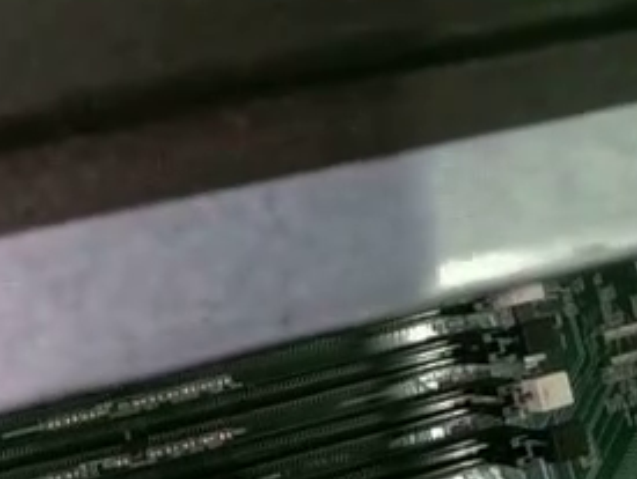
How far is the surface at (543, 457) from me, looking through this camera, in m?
approx. 0.185 m

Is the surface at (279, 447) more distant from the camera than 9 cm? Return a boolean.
true

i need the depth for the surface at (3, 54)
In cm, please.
approx. 3.4 cm

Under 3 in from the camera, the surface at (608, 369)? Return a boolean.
false

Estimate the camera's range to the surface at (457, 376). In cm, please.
approx. 19.3 cm

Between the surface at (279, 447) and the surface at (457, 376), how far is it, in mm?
approx. 39 mm

